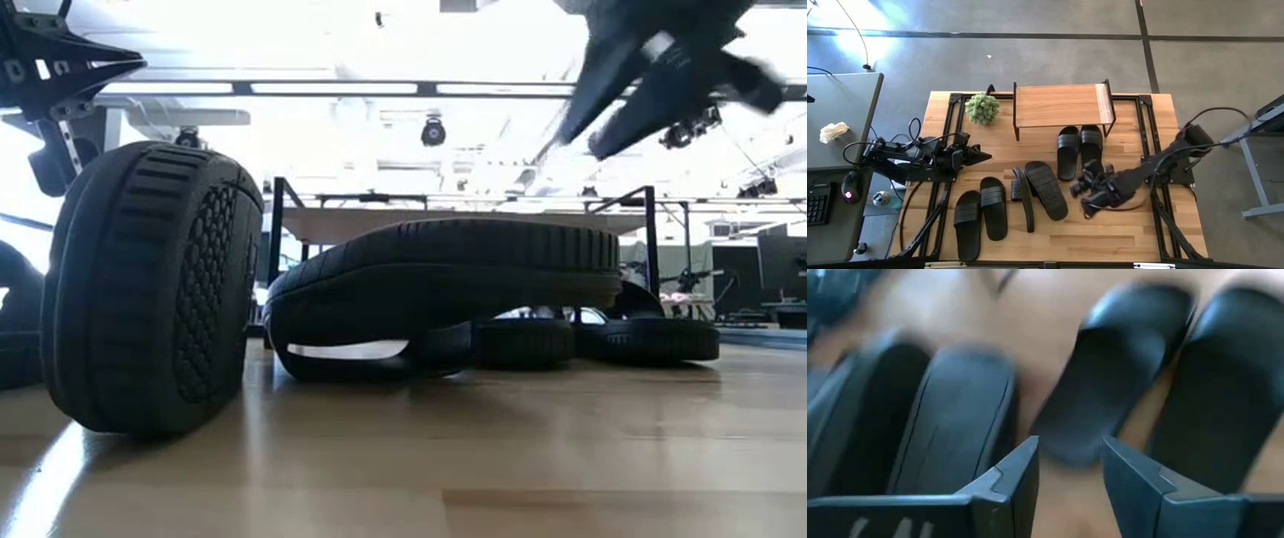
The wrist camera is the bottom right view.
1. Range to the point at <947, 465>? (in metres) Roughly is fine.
The point at <947, 465> sits about 0.21 metres away.
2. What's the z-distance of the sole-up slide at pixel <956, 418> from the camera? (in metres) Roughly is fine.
Maybe 0.23 metres.
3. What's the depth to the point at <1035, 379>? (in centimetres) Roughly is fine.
I'd say 29 centimetres.
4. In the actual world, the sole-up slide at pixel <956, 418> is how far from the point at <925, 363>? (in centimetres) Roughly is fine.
Estimated: 10 centimetres.
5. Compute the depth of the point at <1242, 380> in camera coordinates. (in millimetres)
Roughly 225 millimetres.
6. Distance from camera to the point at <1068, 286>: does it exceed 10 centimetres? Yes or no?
Yes
